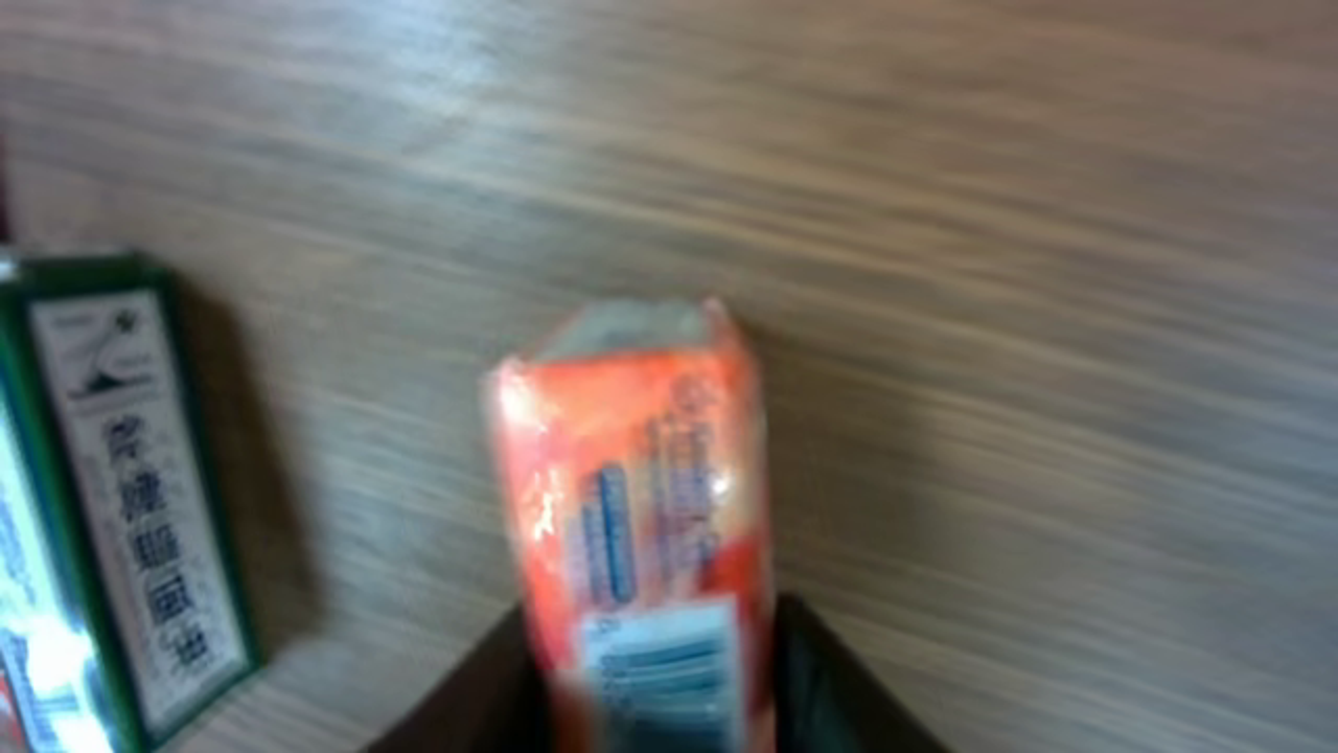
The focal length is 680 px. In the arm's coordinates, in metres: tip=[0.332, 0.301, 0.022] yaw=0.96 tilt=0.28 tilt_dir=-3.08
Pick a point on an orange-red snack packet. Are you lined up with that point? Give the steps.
Orange-red snack packet: pixel (624, 406)
Where the gripper would land: (661, 623)
Offset right in the picture ~ 0.000 m
Offset up in the picture ~ 0.035 m
Picture right, in the arm's axes = (cos(yaw), sin(yaw)) = (cos(0.96), sin(0.96)) = (0.574, 0.819)
Picture up, in the arm's axes = (-sin(yaw), cos(yaw)) = (-0.819, 0.574)
Move = offset right * picture right + offset up * picture up = 0.000 * (0.574, 0.819) + 0.035 * (-0.819, 0.574) = (-0.029, 0.020) m
New position = tip + move = (0.332, 0.301) + (-0.029, 0.020) = (0.303, 0.321) m
Length of the move = sqrt((-0.029)**2 + 0.020**2) = 0.035 m
Lined up (within 0.02 m)? 0.035 >= 0.02, so no
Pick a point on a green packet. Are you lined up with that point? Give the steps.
Green packet: pixel (128, 641)
Where the gripper would land: (661, 623)
Offset right in the picture ~ -0.101 m
Offset up in the picture ~ -0.020 m
Picture right, in the arm's axes = (cos(yaw), sin(yaw)) = (cos(0.96), sin(0.96)) = (0.574, 0.819)
Picture up, in the arm's axes = (-sin(yaw), cos(yaw)) = (-0.819, 0.574)
Move = offset right * picture right + offset up * picture up = -0.101 * (0.574, 0.819) + (-0.020) * (-0.819, 0.574) = (-0.042, -0.094) m
New position = tip + move = (0.332, 0.301) + (-0.042, -0.094) = (0.290, 0.207) m
Length of the move = sqrt((-0.042)**2 + (-0.094)**2) = 0.103 m
Lined up (within 0.02 m)? 0.103 >= 0.02, so no
